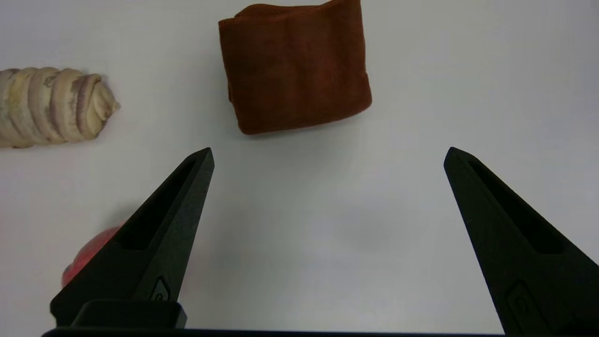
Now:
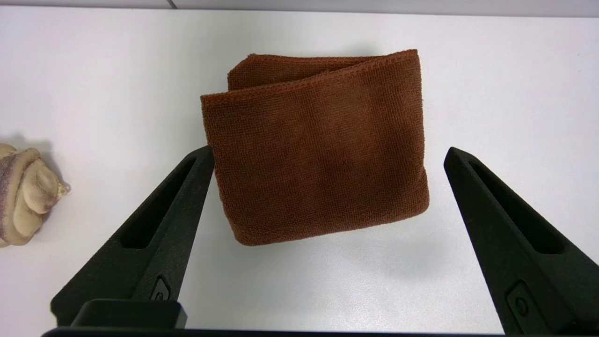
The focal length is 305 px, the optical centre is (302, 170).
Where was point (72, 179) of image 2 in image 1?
[121, 99]
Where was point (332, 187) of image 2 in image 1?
[305, 85]
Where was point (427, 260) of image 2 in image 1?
[379, 153]
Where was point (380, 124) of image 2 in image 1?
[336, 42]
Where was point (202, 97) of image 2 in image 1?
[219, 22]
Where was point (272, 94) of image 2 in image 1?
[264, 21]
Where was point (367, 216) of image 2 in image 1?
[330, 107]
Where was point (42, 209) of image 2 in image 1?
[103, 116]
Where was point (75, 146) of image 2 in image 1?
[123, 77]
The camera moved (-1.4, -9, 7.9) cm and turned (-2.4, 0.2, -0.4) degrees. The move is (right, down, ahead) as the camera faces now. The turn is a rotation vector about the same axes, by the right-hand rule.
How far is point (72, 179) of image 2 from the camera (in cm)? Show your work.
In image 1: (121, 99)
Lens distortion: small
Corrected for the turn = (121, 99) rotated by (2.4, -0.2, 0.4) degrees = (118, 84)
Shift in y = 84 - 179 = -95 px
Pixels from centre = 84 - 170 = -86 px
Depth = (focal length × move down - pixels from centre × move ahead) / shift = (305 × (-9) - (-86) × 7.9) / (-95) = (-2745 - (-679.4)) / (-95) = -2065.6 / (-95) = 21.7 cm
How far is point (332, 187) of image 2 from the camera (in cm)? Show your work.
In image 1: (305, 85)
Lens distortion: small
Corrected for the turn = (305, 85) rotated by (2.4, -0.2, 0.4) degrees = (305, 71)
Shift in y = 71 - 187 = -116 px
Pixels from centre = 71 - 170 = -99 px
Depth = (focal length × move down - pixels from centre × move ahead) / shift = (305 × (-9) - (-99) × 7.9) / (-116) = (-2745 - (-782.1)) / (-116) = -1962.9 / (-116) = 16.9 cm
